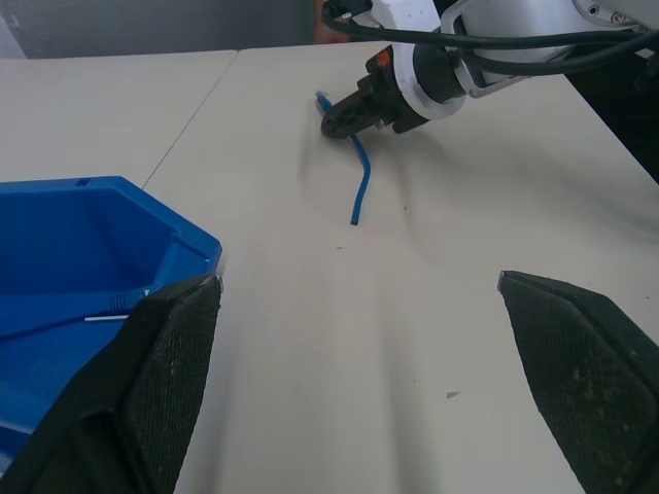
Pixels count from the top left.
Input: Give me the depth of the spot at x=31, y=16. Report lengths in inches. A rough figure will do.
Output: I'd say 31 in.
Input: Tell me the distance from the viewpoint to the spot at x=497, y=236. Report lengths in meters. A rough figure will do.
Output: About 0.28 m.
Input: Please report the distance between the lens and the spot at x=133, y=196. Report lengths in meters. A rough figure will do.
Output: Somewhere near 0.19 m.
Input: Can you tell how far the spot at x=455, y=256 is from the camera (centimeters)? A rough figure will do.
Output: The spot at x=455, y=256 sits about 27 cm away.
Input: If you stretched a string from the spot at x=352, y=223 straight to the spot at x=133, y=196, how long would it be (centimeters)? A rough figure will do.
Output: That's roughly 15 cm.
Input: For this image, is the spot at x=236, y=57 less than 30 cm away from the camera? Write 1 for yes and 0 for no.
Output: 0
